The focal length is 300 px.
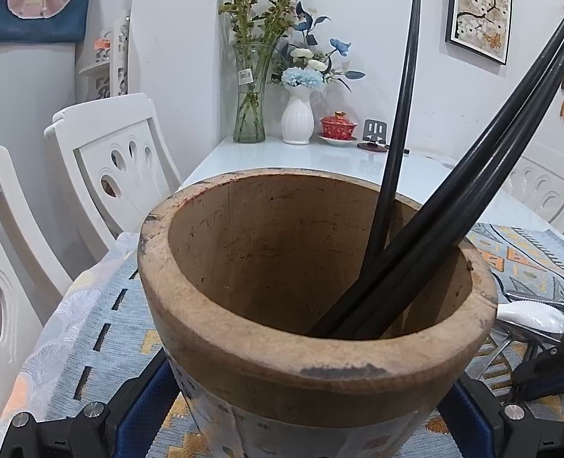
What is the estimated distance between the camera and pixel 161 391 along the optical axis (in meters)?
0.080

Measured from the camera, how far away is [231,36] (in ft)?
2.412

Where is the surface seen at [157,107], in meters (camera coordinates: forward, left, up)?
(0.730, 0.347, 0.343)

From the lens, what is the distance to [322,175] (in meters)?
0.113

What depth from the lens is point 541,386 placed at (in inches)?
5.09

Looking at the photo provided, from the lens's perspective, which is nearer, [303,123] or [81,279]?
[81,279]

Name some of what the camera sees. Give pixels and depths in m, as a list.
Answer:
- round wooden utensil pot (315, 342): 0.045 m

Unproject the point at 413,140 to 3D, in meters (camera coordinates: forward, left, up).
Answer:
(0.973, -0.464, 0.332)

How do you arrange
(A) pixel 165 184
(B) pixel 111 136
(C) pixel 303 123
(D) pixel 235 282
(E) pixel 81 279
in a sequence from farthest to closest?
(C) pixel 303 123 > (A) pixel 165 184 > (B) pixel 111 136 > (E) pixel 81 279 > (D) pixel 235 282

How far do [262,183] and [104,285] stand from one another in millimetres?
213

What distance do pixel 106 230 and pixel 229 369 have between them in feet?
1.401

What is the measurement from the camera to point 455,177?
0.079m

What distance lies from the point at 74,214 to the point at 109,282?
0.194 metres

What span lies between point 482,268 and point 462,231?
1.3 centimetres

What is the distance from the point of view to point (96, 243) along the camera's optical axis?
37.3cm

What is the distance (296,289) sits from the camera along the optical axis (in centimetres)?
13.1

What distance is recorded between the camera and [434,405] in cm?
5.5

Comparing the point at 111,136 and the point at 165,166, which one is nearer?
the point at 111,136
